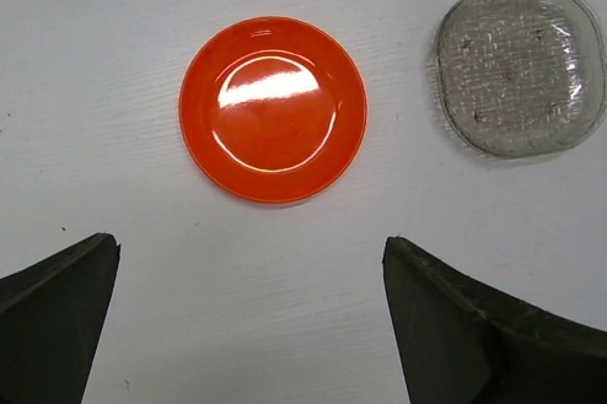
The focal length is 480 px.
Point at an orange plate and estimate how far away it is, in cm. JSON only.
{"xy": [272, 104], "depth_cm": 40.1}
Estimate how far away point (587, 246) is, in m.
0.414
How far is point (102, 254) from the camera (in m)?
0.139
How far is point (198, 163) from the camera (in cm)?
39.1
